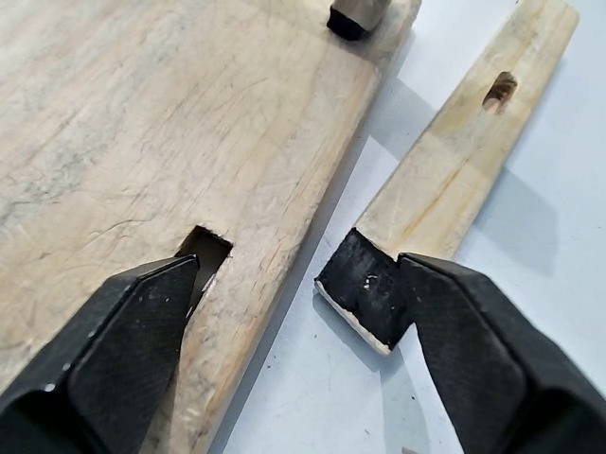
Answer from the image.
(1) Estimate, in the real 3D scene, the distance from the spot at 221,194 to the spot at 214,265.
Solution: About 0.027 meters, straight-line.
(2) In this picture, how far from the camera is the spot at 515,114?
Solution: Maybe 0.134 meters.
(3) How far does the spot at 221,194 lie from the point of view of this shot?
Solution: The camera is 0.108 meters from the spot at 221,194.
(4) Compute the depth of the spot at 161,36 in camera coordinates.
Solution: Around 0.129 meters.
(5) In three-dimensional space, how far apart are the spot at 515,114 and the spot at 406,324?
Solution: My estimate is 0.114 meters.
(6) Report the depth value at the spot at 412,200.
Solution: About 0.116 meters.
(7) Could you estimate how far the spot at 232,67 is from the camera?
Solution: Its depth is about 0.127 meters.
